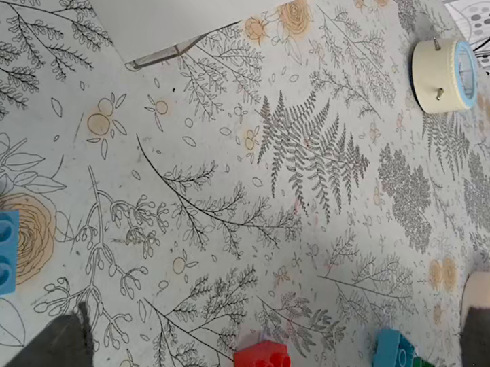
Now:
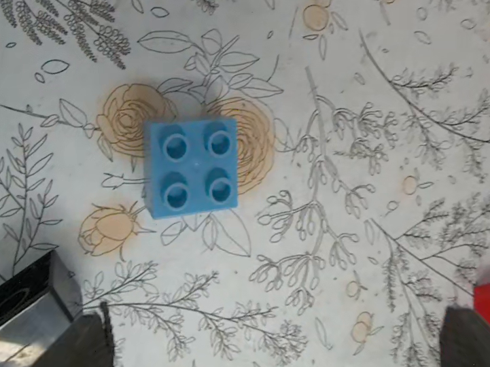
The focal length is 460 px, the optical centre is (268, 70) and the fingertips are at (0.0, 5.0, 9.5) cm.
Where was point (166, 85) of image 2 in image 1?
out of view
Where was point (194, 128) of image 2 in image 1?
out of view
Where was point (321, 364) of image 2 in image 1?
out of view
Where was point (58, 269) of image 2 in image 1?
out of view
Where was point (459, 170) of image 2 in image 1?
[220, 249]
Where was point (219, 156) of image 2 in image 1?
[0, 244]
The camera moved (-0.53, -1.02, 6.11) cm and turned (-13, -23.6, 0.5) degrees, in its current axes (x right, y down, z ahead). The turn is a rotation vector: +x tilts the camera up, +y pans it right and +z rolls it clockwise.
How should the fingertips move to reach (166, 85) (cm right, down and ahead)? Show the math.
Match in image 1: out of view, so can't triangulate
Depth by eye ~ 18.2 cm
Right of the camera = (x - centre x) * depth / focal length = (166 - 268) * 18.2 / 460 = -4.0 cm
Down from the camera = (y - centre y) * depth / focal length = (85 - 70) * 18.2 / 460 = 0.6 cm
From the fingertips = (right, down, depth) - fingertips = (-4.0, 0.6, 18.2) - (0.0, 5.0, 9.5) = (-4.0, -4.4, 8.7) cm
Between the fingers? no
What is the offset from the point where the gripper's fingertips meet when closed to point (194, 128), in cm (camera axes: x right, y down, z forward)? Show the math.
Match in image 1: out of view, so can't triangulate
Depth by eye ~ 16.7 cm
Right of the camera = (x - centre x) * depth / focal length = (194 - 268) * 16.7 / 460 = -2.7 cm
Down from the camera = (y - centre y) * depth / focal length = (128 - 70) * 16.7 / 460 = 2.1 cm
From the fingertips = (right, down, depth) - fingertips = (-2.7, 2.1, 16.7) - (0.0, 5.0, 9.5) = (-2.7, -2.9, 7.2) cm
Between the fingers? no
